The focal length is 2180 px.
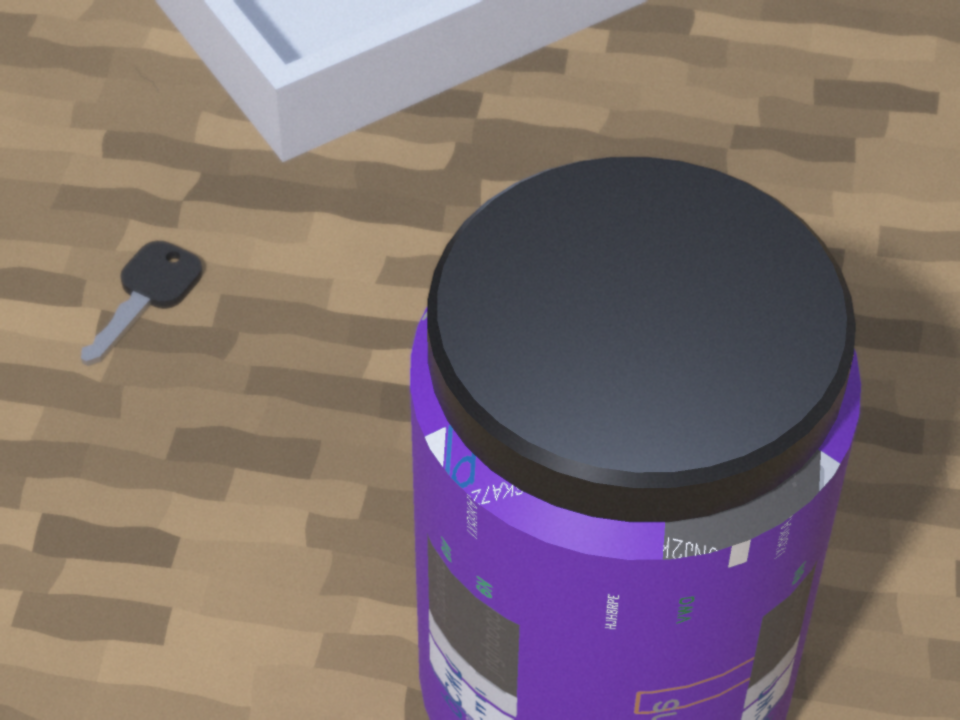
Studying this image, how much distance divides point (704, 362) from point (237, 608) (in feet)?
0.572

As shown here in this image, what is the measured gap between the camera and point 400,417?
22.35 inches

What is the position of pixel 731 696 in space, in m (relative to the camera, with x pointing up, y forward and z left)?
(-0.070, 0.452, -0.052)

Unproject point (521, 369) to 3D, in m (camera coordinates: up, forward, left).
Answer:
(-0.002, 0.401, -0.008)

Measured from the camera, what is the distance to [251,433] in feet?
1.851

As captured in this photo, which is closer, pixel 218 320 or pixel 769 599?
pixel 769 599

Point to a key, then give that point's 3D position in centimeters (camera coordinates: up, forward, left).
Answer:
(147, 290), at (1.9, 59.0, 9.0)

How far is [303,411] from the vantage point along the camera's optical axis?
0.569 meters

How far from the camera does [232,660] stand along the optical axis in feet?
1.714

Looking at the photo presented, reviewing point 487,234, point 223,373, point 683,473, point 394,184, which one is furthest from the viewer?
point 394,184

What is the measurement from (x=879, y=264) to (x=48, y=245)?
0.230 m

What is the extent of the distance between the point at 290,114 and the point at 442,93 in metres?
0.053

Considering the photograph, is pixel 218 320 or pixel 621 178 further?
pixel 218 320

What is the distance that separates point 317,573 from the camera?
0.538 m

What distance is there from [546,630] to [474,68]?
0.258 m

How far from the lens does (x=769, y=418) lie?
0.395 metres

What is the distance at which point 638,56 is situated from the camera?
0.651m

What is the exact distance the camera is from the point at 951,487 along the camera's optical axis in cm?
55.5
